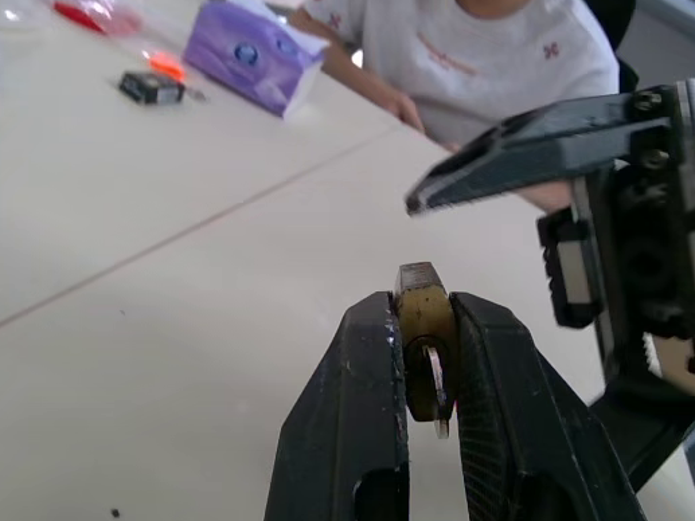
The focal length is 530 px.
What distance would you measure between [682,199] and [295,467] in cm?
11.9

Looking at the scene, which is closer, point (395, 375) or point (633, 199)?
point (395, 375)

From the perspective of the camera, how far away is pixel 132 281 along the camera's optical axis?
0.265 meters

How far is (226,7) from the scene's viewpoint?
48.4 centimetres

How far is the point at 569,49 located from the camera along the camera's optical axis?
0.838 meters

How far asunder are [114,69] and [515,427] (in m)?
0.462

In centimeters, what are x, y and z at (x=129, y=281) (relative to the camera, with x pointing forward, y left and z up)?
(26.4, 10.7, -1.0)

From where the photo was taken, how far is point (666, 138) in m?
0.127

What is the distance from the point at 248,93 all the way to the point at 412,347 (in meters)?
0.461

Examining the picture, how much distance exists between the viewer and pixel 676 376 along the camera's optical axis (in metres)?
0.145

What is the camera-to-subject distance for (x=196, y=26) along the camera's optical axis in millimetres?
486

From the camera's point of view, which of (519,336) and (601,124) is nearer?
(519,336)

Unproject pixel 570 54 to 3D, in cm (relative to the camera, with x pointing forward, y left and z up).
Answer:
(83.9, -36.0, 33.4)

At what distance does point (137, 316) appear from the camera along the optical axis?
250 millimetres

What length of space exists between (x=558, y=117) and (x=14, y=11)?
437 millimetres

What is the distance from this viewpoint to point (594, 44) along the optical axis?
838 millimetres

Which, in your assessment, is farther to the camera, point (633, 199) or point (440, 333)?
point (633, 199)

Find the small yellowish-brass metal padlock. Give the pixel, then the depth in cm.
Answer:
[422, 335], 9.0 cm
